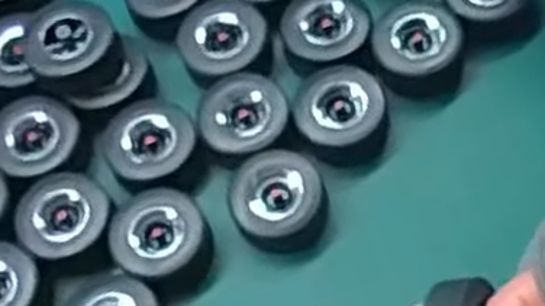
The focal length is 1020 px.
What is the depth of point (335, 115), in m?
0.408
